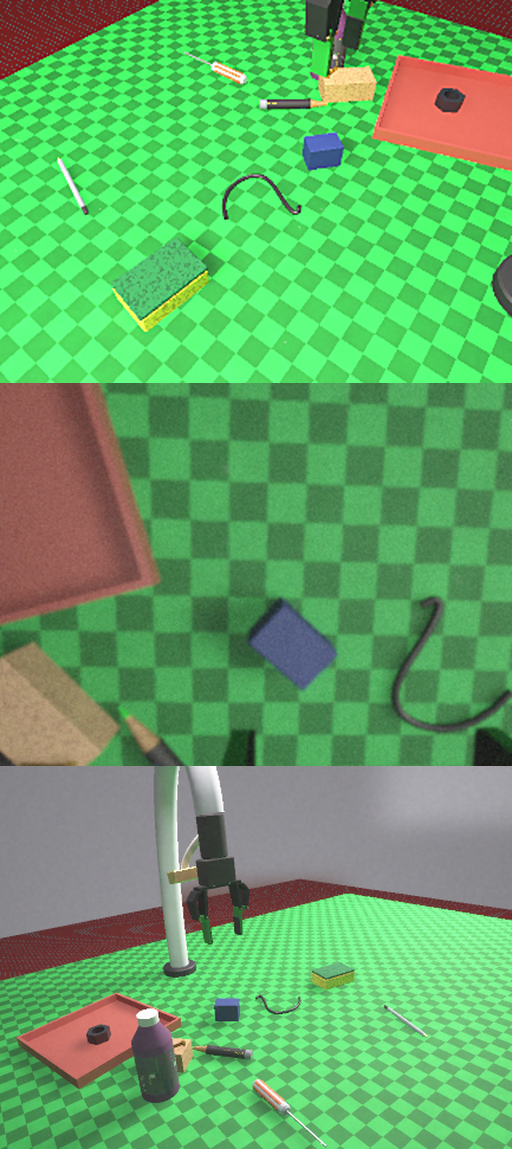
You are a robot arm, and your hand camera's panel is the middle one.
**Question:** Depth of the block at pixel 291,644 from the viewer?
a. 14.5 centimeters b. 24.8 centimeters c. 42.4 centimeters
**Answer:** b. 24.8 centimeters

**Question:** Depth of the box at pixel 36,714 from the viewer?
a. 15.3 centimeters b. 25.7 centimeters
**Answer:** b. 25.7 centimeters

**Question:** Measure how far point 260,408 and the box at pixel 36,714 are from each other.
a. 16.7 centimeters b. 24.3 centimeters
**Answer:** b. 24.3 centimeters

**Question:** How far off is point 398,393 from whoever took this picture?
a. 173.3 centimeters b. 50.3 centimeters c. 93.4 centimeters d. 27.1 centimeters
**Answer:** d. 27.1 centimeters

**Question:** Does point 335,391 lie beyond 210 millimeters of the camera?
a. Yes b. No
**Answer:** a. Yes

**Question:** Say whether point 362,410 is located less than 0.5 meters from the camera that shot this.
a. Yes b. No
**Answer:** a. Yes

